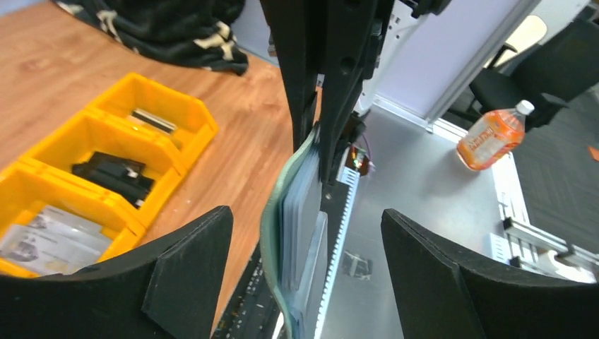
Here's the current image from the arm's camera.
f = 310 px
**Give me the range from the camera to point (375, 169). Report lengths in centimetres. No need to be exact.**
~72 centimetres

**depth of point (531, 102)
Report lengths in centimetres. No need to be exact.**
~211 centimetres

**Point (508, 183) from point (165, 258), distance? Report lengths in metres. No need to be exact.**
~0.98 metres

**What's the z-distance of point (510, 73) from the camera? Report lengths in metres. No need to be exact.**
~2.38 metres

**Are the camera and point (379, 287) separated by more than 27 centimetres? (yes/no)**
yes

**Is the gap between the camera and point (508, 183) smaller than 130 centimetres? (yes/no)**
yes

